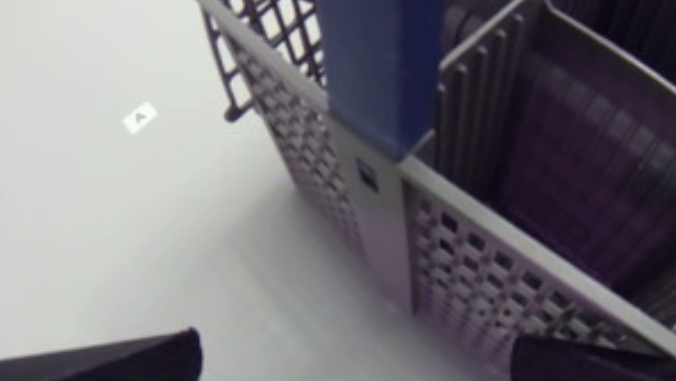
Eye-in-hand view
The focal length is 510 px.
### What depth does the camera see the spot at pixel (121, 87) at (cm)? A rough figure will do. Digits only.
28

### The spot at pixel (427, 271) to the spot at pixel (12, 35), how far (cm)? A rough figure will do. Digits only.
37

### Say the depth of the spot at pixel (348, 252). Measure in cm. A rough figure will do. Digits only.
21

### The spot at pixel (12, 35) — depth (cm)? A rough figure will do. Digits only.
33

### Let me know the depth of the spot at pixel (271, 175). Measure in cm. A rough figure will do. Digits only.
23

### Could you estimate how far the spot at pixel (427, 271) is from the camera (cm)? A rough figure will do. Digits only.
14

